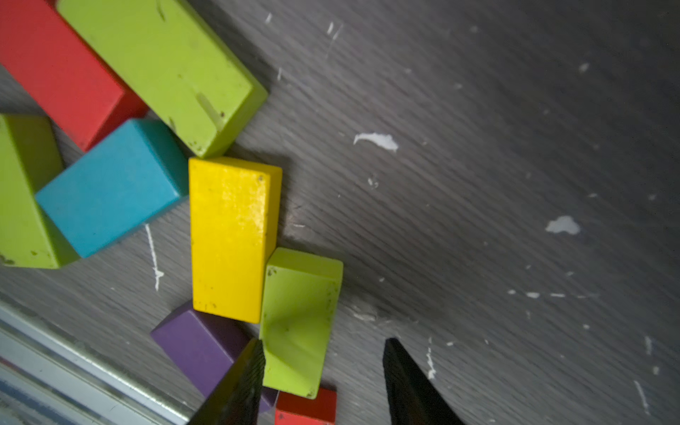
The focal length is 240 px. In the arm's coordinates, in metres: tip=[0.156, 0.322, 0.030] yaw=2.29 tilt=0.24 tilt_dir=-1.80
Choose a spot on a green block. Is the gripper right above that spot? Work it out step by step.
Green block: pixel (298, 319)
Going straight down, the gripper lands at: (330, 343)
Gap right in the image: about -0.013 m
Gap up in the image: about 0.010 m
Image right, in the arm's axes = (cos(yaw), sin(yaw)) = (cos(2.29), sin(2.29)) = (-0.659, 0.752)
Image up, in the arm's axes = (-sin(yaw), cos(yaw)) = (-0.752, -0.659)
Move = gap right * image right + gap up * image up = -0.013 * (-0.659, 0.752) + 0.010 * (-0.752, -0.659) = (0.001, -0.016) m
Target = tip + move = (0.156, 0.322) + (0.001, -0.016) = (0.157, 0.306) m
Distance to move = sqrt(0.001^2 + (-0.016)^2) = 0.016 m
Lined up (within 0.02 m)? 0.016 < 0.02, so yes
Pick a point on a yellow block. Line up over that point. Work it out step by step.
Yellow block: pixel (230, 239)
Going straight down, the gripper lands at: (330, 343)
Gap right in the image: about -0.038 m
Gap up in the image: about 0.042 m
Image right, in the arm's axes = (cos(yaw), sin(yaw)) = (cos(2.29), sin(2.29)) = (-0.659, 0.752)
Image up, in the arm's axes = (-sin(yaw), cos(yaw)) = (-0.752, -0.659)
Move = gap right * image right + gap up * image up = -0.038 * (-0.659, 0.752) + 0.042 * (-0.752, -0.659) = (-0.007, -0.056) m
Target = tip + move = (0.156, 0.322) + (-0.007, -0.056) = (0.149, 0.266) m
Distance to move = sqrt((-0.007)^2 + (-0.056)^2) = 0.056 m
Lined up before moving (within 0.02 m)? 0.056 >= 0.02, so no
